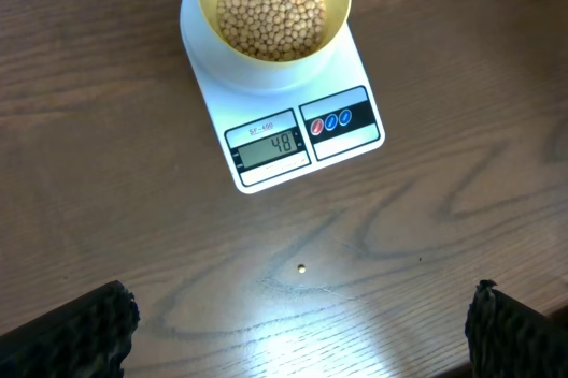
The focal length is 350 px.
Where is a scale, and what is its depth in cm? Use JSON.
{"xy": [296, 119], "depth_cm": 32.9}
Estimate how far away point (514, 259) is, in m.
0.372
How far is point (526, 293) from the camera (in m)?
0.372
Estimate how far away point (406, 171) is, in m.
0.361
